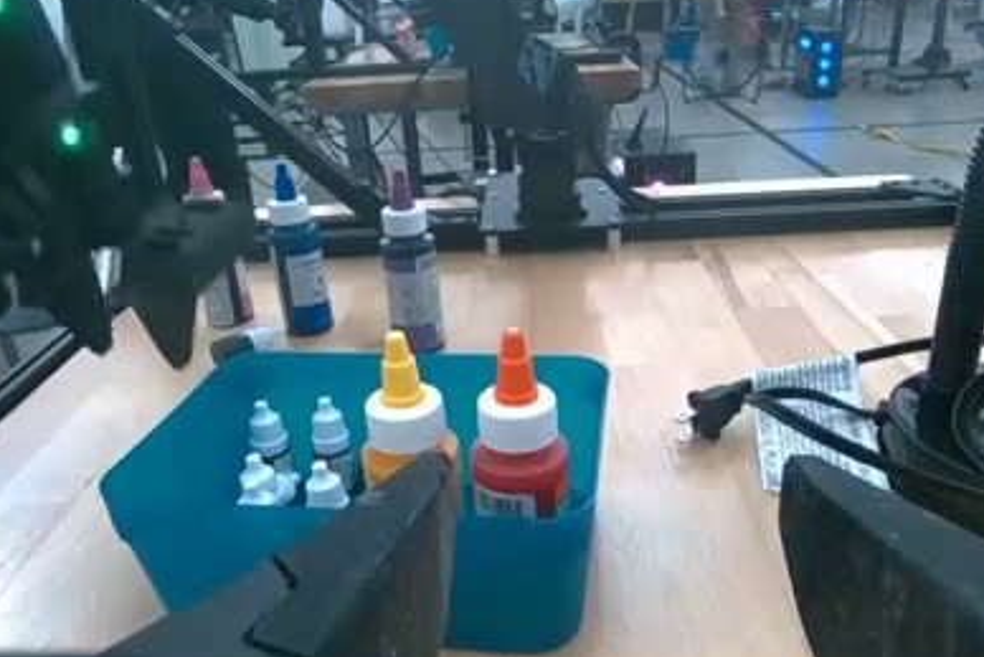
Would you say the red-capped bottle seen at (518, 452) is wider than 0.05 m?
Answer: Nope.
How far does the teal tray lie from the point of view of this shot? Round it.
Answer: 0.28 m.
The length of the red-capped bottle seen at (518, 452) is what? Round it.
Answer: 0.06 m.
